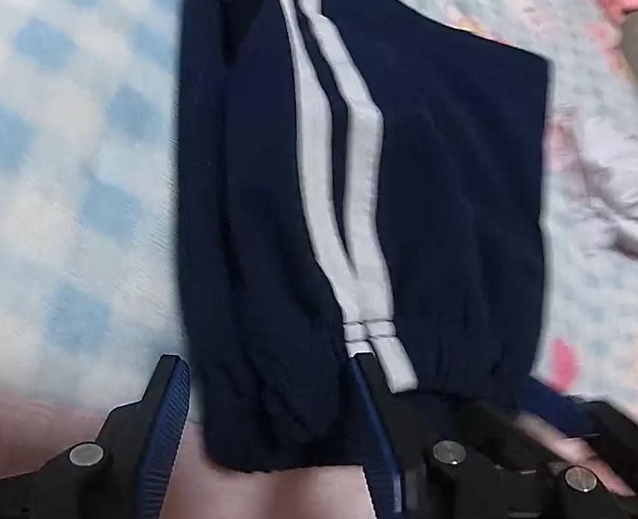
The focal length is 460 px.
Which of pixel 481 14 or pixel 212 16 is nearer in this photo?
pixel 212 16

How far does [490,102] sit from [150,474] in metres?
0.240

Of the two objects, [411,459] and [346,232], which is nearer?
[411,459]

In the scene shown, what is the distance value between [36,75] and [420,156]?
0.138m

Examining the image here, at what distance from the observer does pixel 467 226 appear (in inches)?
7.11

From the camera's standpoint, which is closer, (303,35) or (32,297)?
(32,297)

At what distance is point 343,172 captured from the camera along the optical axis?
14.8cm

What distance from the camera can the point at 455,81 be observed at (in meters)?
0.224

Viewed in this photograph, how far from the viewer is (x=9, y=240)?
0.077 metres

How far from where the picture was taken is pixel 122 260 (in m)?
0.096

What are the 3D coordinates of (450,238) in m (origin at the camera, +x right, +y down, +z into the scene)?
(0.052, -0.008, 0.174)

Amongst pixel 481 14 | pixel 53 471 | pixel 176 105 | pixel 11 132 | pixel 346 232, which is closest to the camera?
pixel 53 471

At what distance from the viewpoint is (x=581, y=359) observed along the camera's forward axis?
0.938 feet

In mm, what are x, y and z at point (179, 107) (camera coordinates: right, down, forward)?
(-38, -43, 118)

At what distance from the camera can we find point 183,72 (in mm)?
122

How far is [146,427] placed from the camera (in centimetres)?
7.6

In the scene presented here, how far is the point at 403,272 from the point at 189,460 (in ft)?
0.317

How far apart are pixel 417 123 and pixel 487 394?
0.114m

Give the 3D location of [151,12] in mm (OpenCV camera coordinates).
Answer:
(-52, -80, 124)

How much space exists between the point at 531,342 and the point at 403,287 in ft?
0.311

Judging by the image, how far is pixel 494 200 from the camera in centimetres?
21.5

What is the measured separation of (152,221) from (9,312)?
0.136 feet

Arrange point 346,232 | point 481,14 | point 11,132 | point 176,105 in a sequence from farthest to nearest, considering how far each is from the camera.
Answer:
point 481,14
point 346,232
point 176,105
point 11,132
